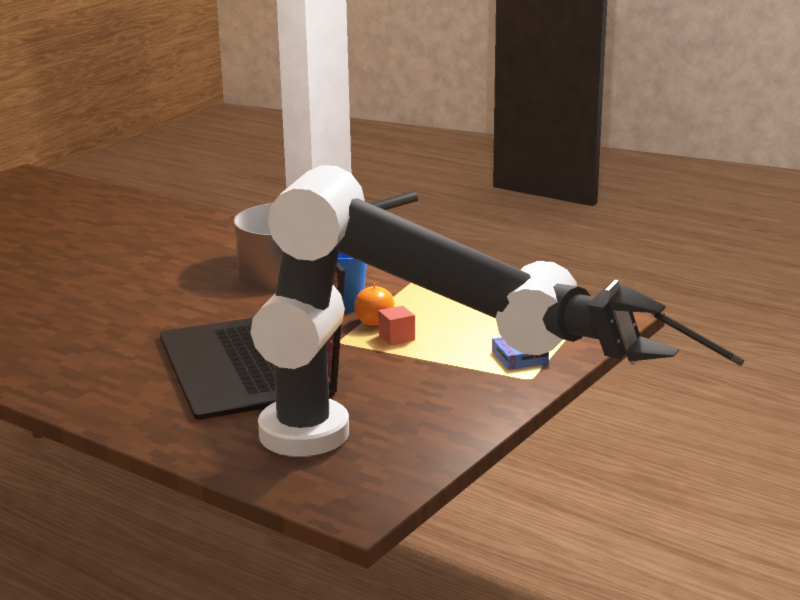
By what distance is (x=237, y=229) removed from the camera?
2381 millimetres

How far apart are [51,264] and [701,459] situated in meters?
1.59

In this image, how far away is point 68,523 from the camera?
2796mm

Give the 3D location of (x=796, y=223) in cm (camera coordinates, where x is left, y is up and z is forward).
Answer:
(-146.6, 28.3, 458.9)

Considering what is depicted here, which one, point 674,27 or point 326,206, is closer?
point 326,206

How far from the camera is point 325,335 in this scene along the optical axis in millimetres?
1746

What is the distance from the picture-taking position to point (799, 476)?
293.9 cm

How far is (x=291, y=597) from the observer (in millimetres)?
2531

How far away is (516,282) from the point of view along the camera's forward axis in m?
1.75

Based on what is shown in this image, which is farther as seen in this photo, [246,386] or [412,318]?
[412,318]

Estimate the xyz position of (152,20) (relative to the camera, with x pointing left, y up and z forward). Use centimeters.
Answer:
(115.7, 130.7, 580.5)

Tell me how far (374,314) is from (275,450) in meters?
0.45

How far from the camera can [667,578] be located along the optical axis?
8.443 feet

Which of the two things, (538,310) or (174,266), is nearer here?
(538,310)

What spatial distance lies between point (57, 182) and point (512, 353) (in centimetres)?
148.1

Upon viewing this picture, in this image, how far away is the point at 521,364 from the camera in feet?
6.73

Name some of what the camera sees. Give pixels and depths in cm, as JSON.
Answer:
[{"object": "pencil", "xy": [699, 338], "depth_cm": 159.1}]

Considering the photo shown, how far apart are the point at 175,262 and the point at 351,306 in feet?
1.50
